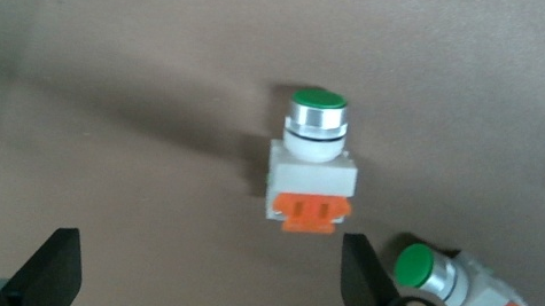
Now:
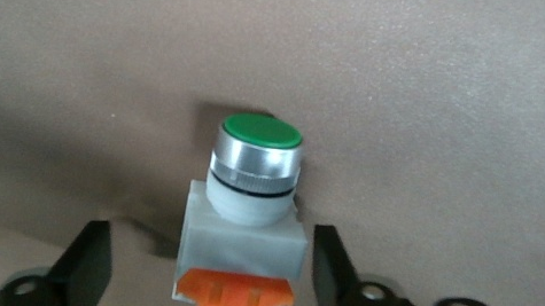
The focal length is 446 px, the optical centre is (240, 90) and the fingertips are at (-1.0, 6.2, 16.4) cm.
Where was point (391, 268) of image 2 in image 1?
[420, 193]
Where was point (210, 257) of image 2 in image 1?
[291, 184]
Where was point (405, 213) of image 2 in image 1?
[427, 151]
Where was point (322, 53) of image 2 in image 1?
[355, 43]
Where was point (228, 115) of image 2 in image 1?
[294, 90]
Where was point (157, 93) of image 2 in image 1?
[245, 81]
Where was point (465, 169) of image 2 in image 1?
[468, 115]
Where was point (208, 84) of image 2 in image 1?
[278, 72]
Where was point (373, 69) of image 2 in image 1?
[392, 50]
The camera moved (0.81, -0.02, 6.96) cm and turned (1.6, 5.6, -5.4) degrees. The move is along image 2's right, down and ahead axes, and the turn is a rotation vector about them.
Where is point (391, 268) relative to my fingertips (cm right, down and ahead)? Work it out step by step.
Same point in image 1: (420, 193)
Lens distortion: small
Without the rotation = (420, 193) rotated by (-1.6, -5.6, 5.4) degrees = (362, 217)
Parallax in y = 217 − 268 = -51 px
Pixels from centre = 217 − 90 = 127 px
Depth = (focal length × move down − pixels from centre × move ahead) / parallax = (446 × (-0.02) − 127 × 6.96) / (-51) = (-8.92 − 883.92) / (-51) = -892.84 / (-51) = 17.5 cm
Right of the camera = (x − centre x) × depth / focal length = (391 − 240) × 17.5 / 446 = 5.9 cm
Down from the camera = (y − centre y) × depth / focal length = (268 − 90) × 17.5 / 446 = 7.0 cm
Offset = (right, down, depth) − fingertips = (5.9, 7.0, 17.5) − (-1.0, 6.2, 16.4) = (6.9, 0.8, 1.1) cm
Would closing now pinch that exact spot? no
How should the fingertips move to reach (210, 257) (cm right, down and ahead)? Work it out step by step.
Same point in image 1: (291, 184)
Lens distortion: small
Without the rotation = (291, 184) rotated by (-1.6, -5.6, 5.4) degrees = (238, 199)
Parallax in y = 199 − 257 = -58 px
Pixels from centre = 199 − 90 = 109 px
Depth = (focal length × move down − pixels from centre × move ahead) / parallax = (446 × (-0.02) − 109 × 6.96) / (-58) = (-8.92 − 758.64) / (-58) = -767.56 / (-58) = 13.2 cm
Right of the camera = (x − centre x) × depth / focal length = (210 − 240) × 13.2 / 446 = -0.9 cm
Down from the camera = (y − centre y) × depth / focal length = (257 − 90) × 13.2 / 446 = 4.9 cm
Offset = (right, down, depth) − fingertips = (-0.9, 4.9, 13.2) − (-1.0, 6.2, 16.4) = (0.1, -1.3, -3.2) cm
Would closing now pinch that exact spot? maybe
